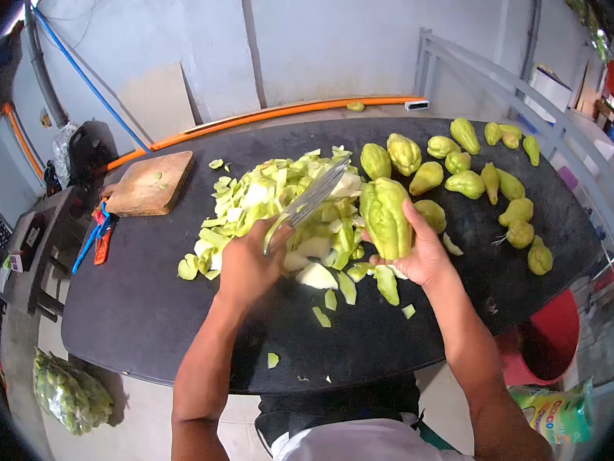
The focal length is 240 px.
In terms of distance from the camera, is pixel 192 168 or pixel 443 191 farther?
pixel 192 168

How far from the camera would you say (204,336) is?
0.29m

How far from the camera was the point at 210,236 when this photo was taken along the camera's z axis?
45.5 cm

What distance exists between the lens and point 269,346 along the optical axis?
0.35 m

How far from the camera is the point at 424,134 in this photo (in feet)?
2.18

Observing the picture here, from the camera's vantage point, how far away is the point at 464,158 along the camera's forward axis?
51.3 cm

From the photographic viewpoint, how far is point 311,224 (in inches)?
17.69

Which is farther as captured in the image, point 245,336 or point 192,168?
point 192,168

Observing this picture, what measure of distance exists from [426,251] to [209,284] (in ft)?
1.27

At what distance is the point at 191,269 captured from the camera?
44.0 cm

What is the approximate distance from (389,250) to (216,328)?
26.6cm

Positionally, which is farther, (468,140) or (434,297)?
(468,140)

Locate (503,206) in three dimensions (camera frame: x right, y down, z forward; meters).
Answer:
(0.530, -0.057, 0.471)

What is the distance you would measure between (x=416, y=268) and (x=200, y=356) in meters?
0.34

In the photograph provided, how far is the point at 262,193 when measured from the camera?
1.505 ft

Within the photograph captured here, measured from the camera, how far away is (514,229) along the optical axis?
1.239 ft

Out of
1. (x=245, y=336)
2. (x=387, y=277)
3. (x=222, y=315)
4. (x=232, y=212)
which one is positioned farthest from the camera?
(x=232, y=212)

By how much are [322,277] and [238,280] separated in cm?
15.9

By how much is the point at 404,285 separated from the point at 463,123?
23.90 inches

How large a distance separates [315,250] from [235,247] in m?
0.18

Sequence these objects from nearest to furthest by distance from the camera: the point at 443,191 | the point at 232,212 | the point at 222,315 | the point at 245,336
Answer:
the point at 222,315, the point at 245,336, the point at 232,212, the point at 443,191

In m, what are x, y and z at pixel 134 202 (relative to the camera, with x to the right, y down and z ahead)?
(-0.507, -0.074, 0.553)

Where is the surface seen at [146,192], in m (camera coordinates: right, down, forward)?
(-0.469, -0.103, 0.564)
